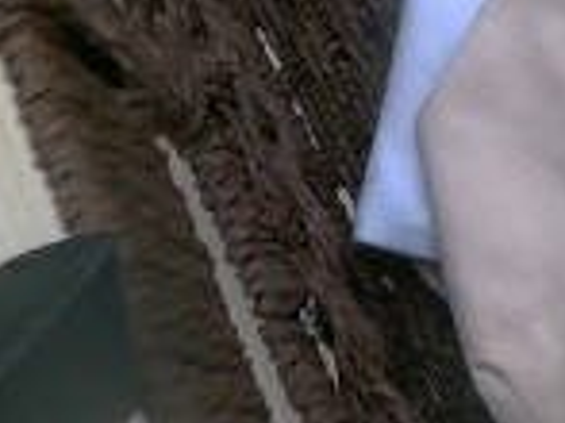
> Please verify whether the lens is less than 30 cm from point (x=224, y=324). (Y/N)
Y.
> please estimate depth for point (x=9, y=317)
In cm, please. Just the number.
7.8
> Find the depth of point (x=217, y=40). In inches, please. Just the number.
7.1
